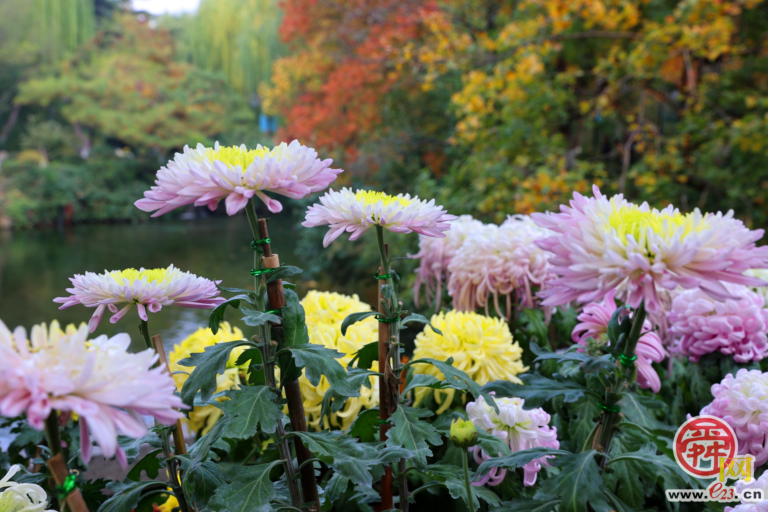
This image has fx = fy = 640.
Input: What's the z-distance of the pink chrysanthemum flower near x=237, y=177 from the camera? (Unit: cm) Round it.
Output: In camera coordinates, the pink chrysanthemum flower near x=237, y=177 has a depth of 41 cm.
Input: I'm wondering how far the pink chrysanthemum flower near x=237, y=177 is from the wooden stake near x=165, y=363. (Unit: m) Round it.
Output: The distance from the wooden stake near x=165, y=363 to the pink chrysanthemum flower near x=237, y=177 is 0.16 m.
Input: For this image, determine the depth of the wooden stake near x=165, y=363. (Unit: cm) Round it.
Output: The wooden stake near x=165, y=363 lies at roughly 48 cm from the camera.
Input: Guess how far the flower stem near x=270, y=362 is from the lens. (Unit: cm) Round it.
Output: Seen from the camera, the flower stem near x=270, y=362 lies at a depth of 45 cm.
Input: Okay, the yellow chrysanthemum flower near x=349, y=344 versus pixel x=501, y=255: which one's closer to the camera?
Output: Checking the yellow chrysanthemum flower near x=349, y=344 against pixel x=501, y=255, the one with less depth is the yellow chrysanthemum flower near x=349, y=344.
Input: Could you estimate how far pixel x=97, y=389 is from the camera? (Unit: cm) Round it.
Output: In this image, the depth of pixel x=97, y=389 is roughly 31 cm.
